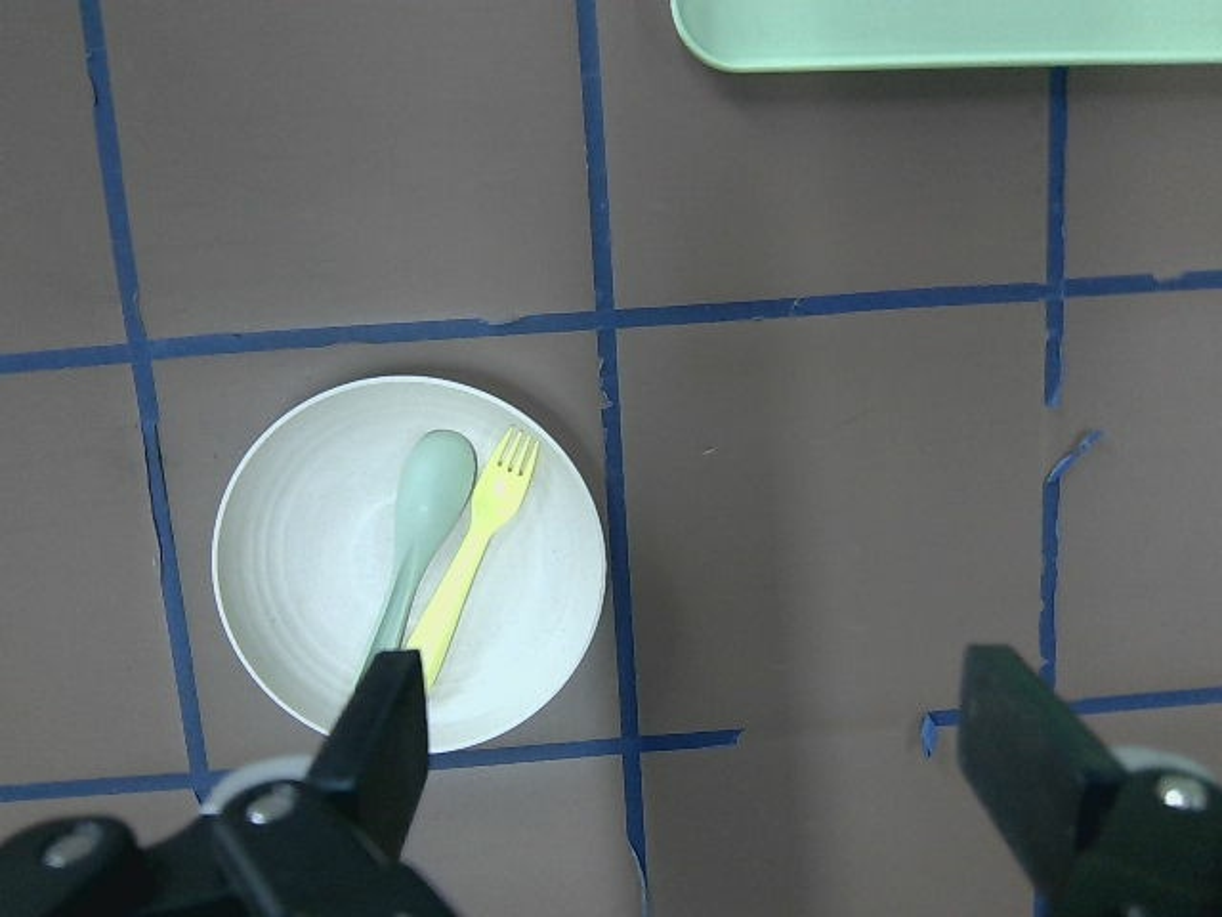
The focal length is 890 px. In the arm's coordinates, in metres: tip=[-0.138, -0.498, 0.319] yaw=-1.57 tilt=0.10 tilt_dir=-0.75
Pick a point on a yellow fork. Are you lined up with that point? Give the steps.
Yellow fork: at (478, 554)
Where the gripper would land: (621, 449)
Offset right in the picture ~ -0.077 m
Offset up in the picture ~ -0.052 m
Picture right, in the arm's axes = (cos(yaw), sin(yaw)) = (cos(-1.57), sin(-1.57)) = (0.001, -1.000)
Picture up, in the arm's axes = (-sin(yaw), cos(yaw)) = (1.000, 0.001)
Move = offset right * picture right + offset up * picture up = -0.077 * (0.001, -1.000) + (-0.052) * (1.000, 0.001) = (-0.052, 0.077) m
New position = tip + move = (-0.138, -0.498) + (-0.052, 0.077) = (-0.190, -0.421) m
Length of the move = sqrt((-0.052)**2 + 0.077**2) = 0.093 m
Lined up (within 0.02 m)? 0.093 >= 0.02, so no
